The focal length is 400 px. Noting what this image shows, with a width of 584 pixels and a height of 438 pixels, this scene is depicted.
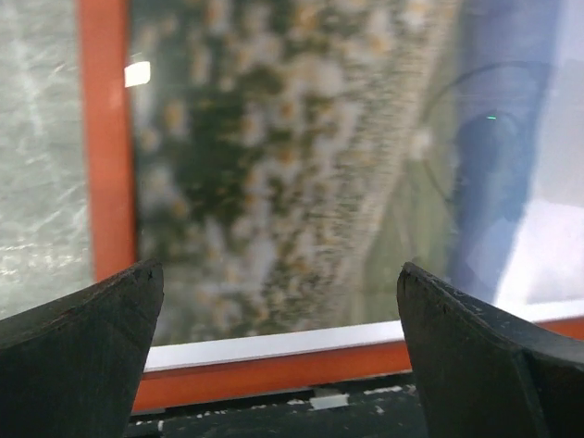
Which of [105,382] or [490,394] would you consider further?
[105,382]

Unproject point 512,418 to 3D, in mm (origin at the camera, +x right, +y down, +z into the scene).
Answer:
(39, 35, 70)

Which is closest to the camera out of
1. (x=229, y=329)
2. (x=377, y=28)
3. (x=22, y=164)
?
(x=22, y=164)

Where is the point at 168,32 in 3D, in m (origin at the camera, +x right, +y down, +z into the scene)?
(-0.063, -0.095, 0.203)

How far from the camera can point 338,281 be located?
270 mm

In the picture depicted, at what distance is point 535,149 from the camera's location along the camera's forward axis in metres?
0.30

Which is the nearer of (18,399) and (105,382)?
(18,399)

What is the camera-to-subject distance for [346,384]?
0.30 m

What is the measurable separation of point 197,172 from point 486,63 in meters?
0.20

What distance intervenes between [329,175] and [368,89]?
0.188 feet

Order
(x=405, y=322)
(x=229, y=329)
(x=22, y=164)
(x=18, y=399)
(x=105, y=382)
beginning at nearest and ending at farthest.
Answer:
(x=18, y=399), (x=105, y=382), (x=405, y=322), (x=22, y=164), (x=229, y=329)

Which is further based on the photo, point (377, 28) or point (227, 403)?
point (227, 403)

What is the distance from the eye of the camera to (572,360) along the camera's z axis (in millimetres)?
59

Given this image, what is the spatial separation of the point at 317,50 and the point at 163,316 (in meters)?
0.18

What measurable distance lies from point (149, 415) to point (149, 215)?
0.14 meters

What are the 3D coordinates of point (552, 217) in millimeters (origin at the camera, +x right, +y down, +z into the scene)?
(211, -1, 319)

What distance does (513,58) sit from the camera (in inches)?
10.75

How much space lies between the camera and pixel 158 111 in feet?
0.69

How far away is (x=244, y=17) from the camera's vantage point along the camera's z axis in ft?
0.69

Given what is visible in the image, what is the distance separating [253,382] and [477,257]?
0.628 feet

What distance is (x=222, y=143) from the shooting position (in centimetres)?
22.5

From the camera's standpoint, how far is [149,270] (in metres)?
0.13

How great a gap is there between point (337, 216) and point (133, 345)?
161mm
